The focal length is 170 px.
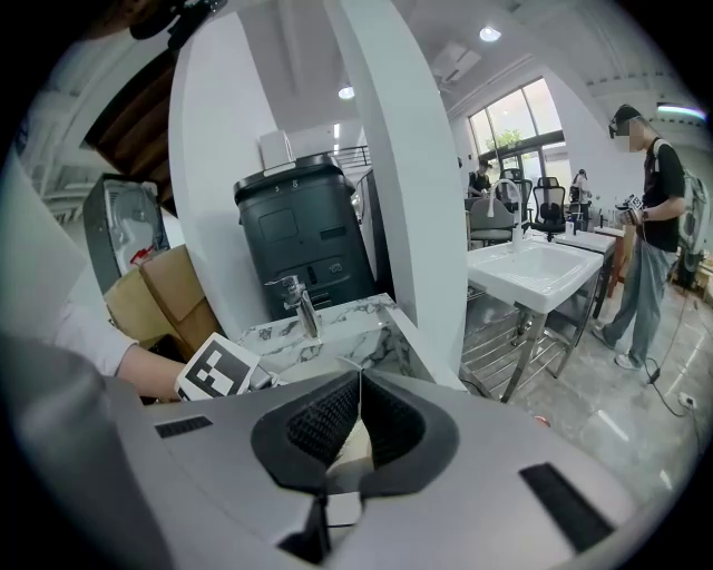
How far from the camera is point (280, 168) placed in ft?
1.826

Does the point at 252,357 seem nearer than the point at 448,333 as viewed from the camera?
Yes

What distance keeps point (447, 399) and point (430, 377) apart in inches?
6.96

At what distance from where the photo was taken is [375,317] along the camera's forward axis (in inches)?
18.45

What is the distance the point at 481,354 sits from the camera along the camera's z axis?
85.6 centimetres

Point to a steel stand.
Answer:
(525,355)

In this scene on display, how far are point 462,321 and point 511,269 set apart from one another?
288 millimetres

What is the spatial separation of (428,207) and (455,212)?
0.099 m

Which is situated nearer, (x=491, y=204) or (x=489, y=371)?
(x=491, y=204)

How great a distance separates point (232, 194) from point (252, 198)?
0.427 m

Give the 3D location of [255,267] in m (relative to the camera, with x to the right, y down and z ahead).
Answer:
(-0.522, -0.097, 0.770)

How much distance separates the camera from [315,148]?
14.215 feet

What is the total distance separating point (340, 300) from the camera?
845 millimetres

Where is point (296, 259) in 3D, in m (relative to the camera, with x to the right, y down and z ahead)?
(-0.287, -0.124, 0.745)

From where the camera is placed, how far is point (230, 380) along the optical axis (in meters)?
0.131

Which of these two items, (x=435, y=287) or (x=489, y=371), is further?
(x=489, y=371)

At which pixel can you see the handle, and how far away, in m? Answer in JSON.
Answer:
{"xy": [303, 307], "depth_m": 0.405}

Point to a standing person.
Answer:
(654, 212)

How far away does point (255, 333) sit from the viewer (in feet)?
1.499

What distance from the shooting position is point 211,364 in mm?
125
